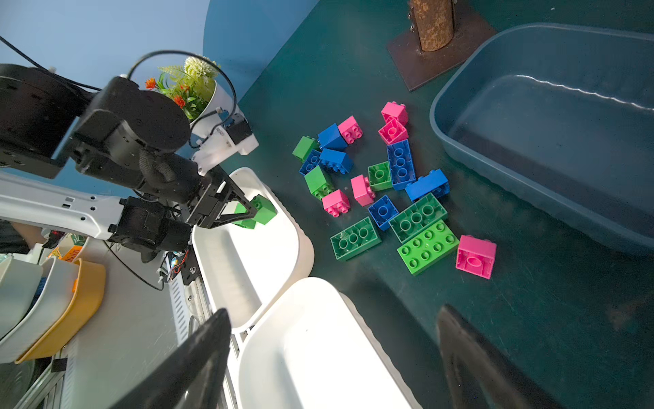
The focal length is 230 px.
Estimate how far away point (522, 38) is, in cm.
27.0
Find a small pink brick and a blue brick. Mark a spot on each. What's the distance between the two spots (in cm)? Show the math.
Small pink brick: at (335, 202), depth ≈ 34.2 cm
Blue brick: at (382, 209), depth ≈ 31.2 cm
Offset in the image plane ≈ 6.4 cm
Depth offset = 34.2 - 31.2 = 3.0 cm
Distance = √(offset in the image plane² + depth offset²) = √(6.4² + 3.0²) = 7.1 cm
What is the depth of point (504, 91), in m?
0.304
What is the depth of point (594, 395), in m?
0.184
